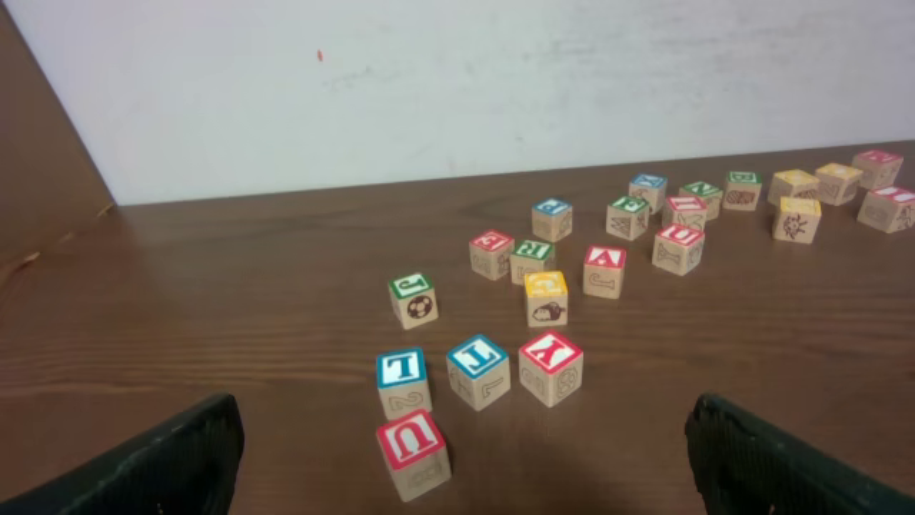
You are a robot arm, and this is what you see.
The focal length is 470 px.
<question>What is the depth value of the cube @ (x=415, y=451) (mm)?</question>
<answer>241</answer>
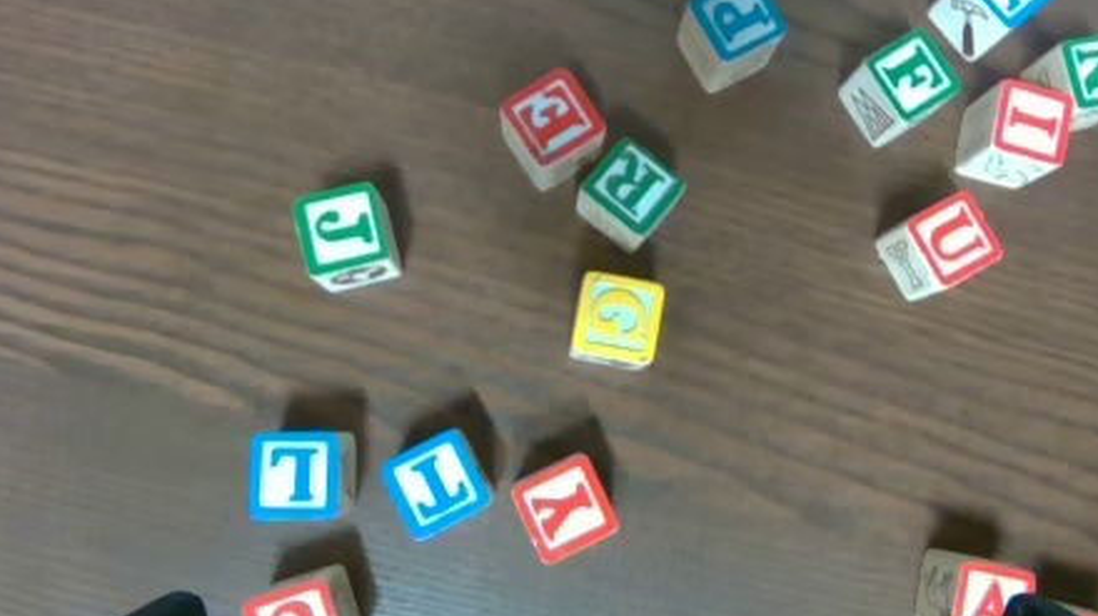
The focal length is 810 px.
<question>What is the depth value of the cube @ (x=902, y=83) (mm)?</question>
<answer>311</answer>
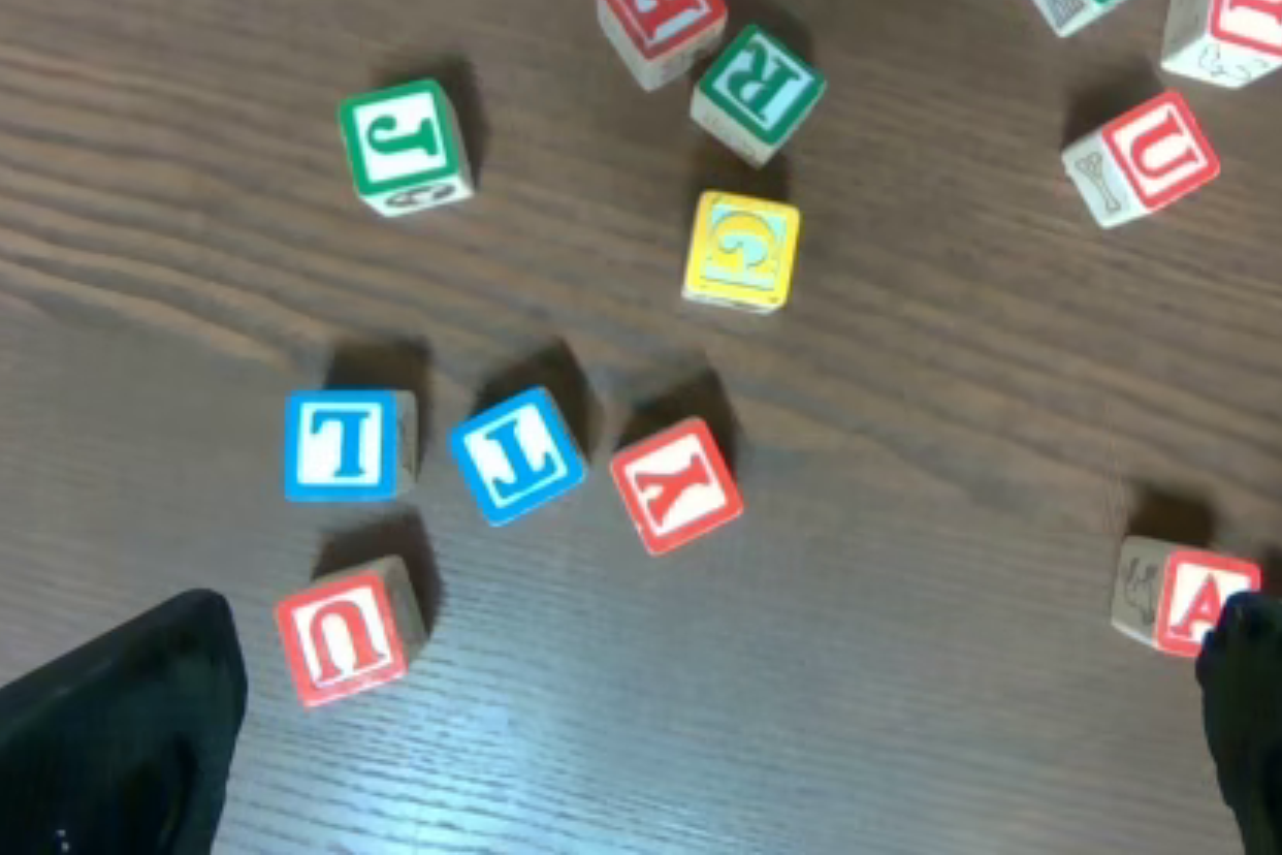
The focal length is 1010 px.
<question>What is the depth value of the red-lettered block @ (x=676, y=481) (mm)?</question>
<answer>286</answer>
